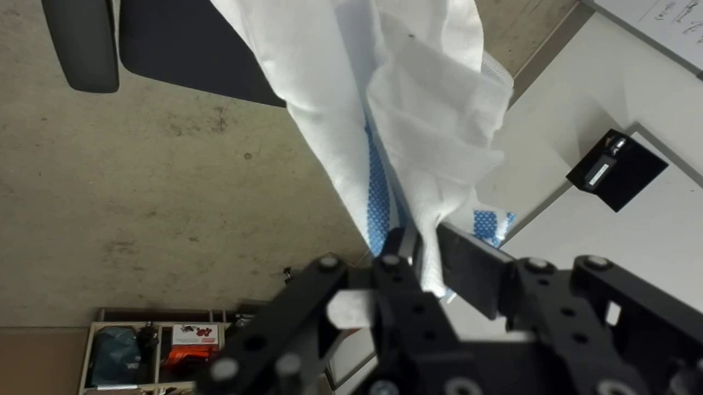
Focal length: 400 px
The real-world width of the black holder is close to 18.6 cm.
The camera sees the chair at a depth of 86.9 cm.
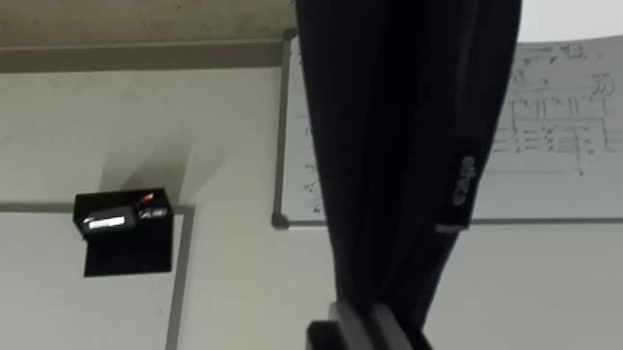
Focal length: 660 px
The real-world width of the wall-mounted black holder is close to 19.7 cm.
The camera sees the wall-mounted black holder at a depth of 144.3 cm.
